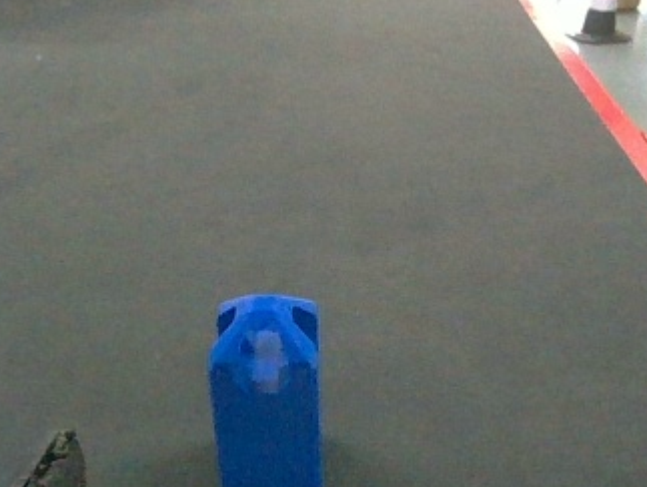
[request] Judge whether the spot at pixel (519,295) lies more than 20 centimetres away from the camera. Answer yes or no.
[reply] Yes
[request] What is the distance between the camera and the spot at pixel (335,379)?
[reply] Roughly 44.6 centimetres
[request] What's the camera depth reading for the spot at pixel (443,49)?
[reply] Roughly 103.0 centimetres
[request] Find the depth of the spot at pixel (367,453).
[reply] Roughly 39.4 centimetres
